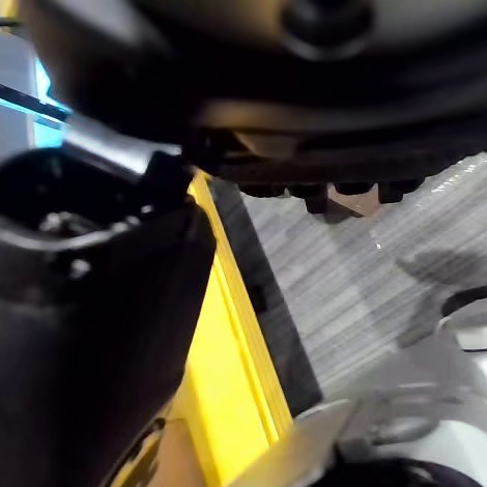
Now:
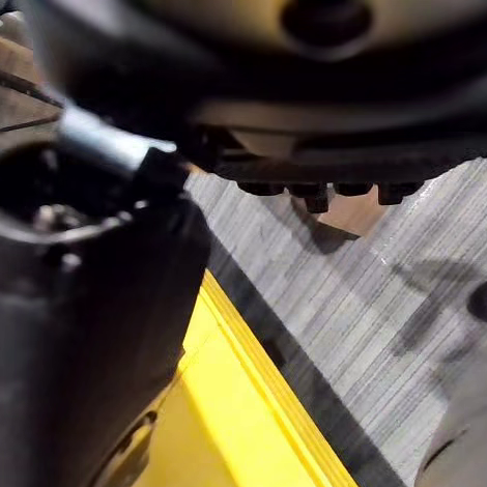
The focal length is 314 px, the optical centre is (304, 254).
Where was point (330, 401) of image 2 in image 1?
[296, 352]
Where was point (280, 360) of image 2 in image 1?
[262, 305]
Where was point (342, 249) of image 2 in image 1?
[344, 223]
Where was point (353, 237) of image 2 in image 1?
[357, 215]
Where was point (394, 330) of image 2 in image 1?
[369, 309]
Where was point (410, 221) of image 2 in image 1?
[415, 214]
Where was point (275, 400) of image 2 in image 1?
[244, 341]
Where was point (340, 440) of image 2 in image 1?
[296, 388]
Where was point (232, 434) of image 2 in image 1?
[204, 358]
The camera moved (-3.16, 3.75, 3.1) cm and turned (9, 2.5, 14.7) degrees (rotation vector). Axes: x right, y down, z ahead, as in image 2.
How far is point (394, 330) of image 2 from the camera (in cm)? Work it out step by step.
In image 1: (369, 309)
Lens distortion: small
With the camera's turn undone = (369, 309) rotated by (-9, -2.5, -14.7) degrees = (376, 343)
Disparity in x = 376 - 394 = -18 px
Pixels from centre = 376 - 304 = 72 px
Depth = (focal length * move right - pixels from centre * move ahead) / disparity = (314 * (-3.16) - 72 * 3.1) / (-18) = (-992.24 - 223.2) / (-18) = -1215.44 / (-18) = 67.5 cm
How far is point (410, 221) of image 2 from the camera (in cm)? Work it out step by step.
In image 1: (415, 214)
Lens distortion: small
With the camera's turn undone = (415, 214) rotated by (-9, -2.5, -14.7) degrees = (391, 239)
Disparity in x = 391 - 410 = -19 px
Pixels from centre = 391 - 304 = 87 px
Depth = (focal length * move right - pixels from centre * move ahead) / disparity = (314 * (-3.16) - 87 * 3.1) / (-19) = (-992.24 - 269.7) / (-19) = -1261.94 / (-19) = 66.4 cm
